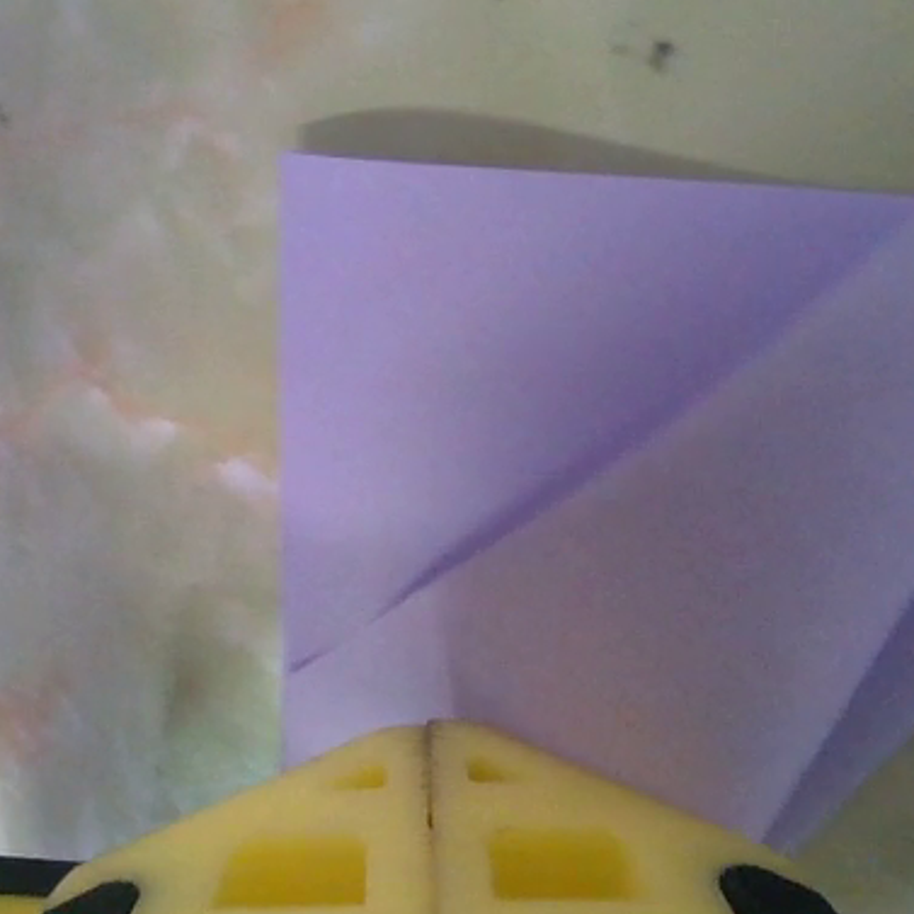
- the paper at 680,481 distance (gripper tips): 4 cm
